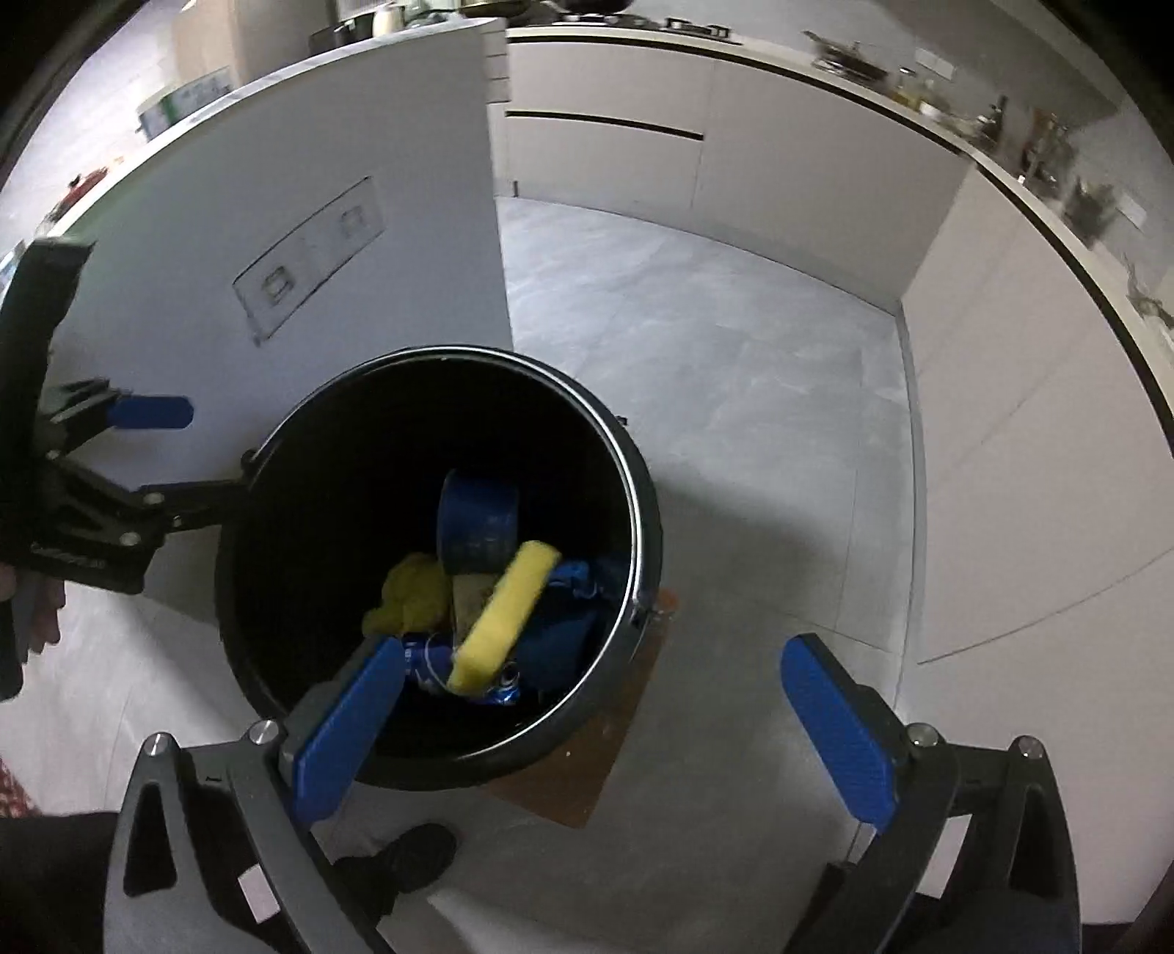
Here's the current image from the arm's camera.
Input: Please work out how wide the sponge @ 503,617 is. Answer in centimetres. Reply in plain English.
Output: The sponge @ 503,617 measures 2.5 centimetres across.
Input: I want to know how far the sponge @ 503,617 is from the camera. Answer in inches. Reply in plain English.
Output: Looking through the camera, the sponge @ 503,617 is about 9.4 inches away.
